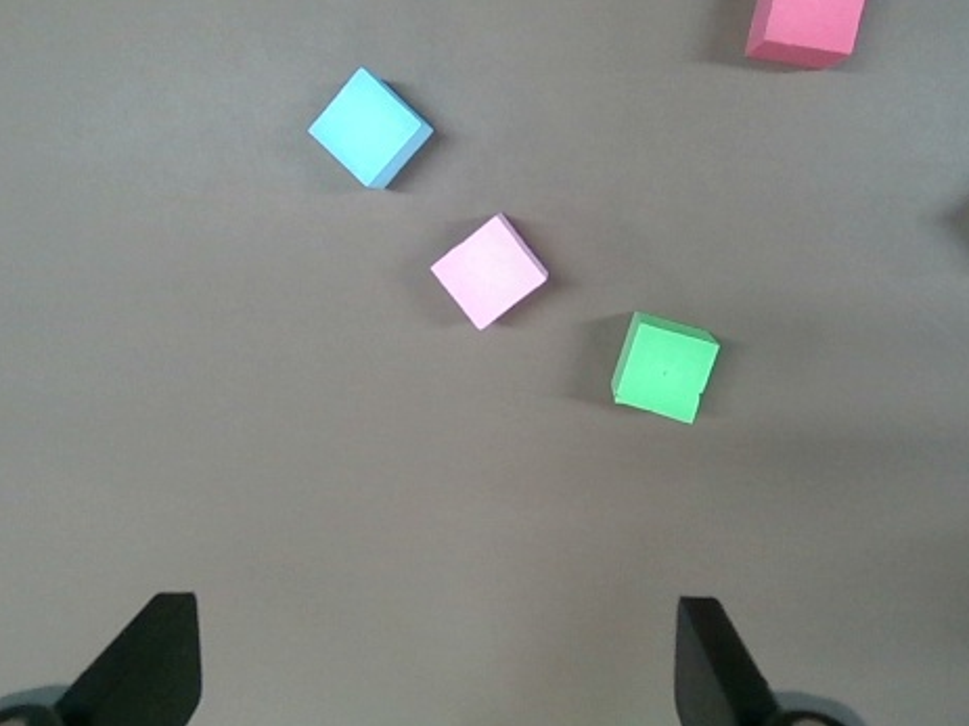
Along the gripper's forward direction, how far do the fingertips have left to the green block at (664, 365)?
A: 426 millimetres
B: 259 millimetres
A

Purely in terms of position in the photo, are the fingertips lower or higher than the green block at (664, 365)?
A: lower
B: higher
A

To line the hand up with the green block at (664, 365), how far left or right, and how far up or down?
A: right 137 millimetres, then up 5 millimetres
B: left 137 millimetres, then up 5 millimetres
A

